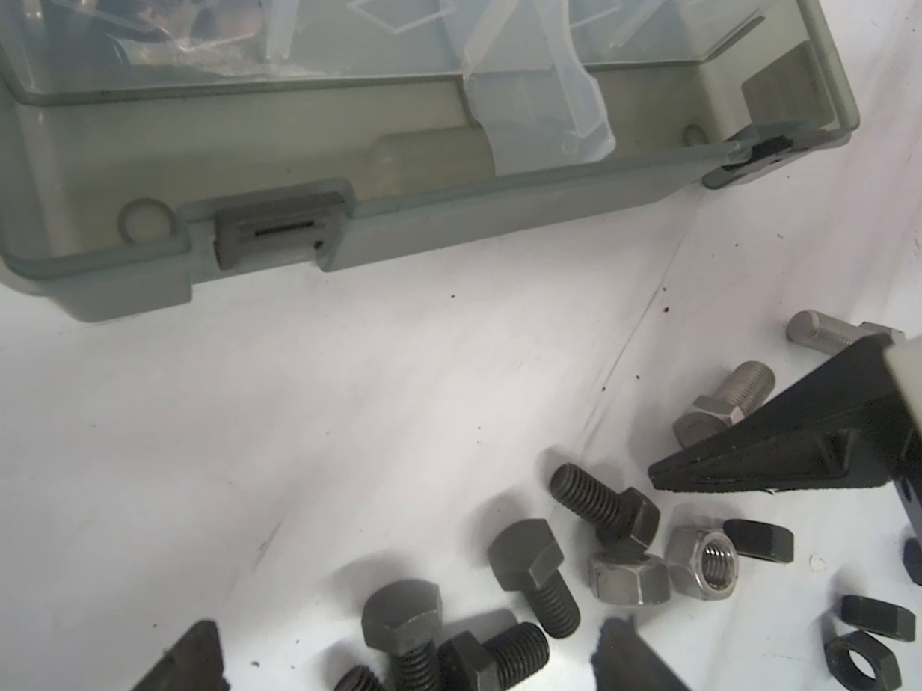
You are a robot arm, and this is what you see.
Question: Would you agree or disagree with calling it a mistake to say the silver nut located at (700,556) is left of the gripper from the camera's view?
Answer: agree

Question: For someone standing in front of the camera and facing it, is the silver nut located at (700,556) to their left or right?
Answer: left

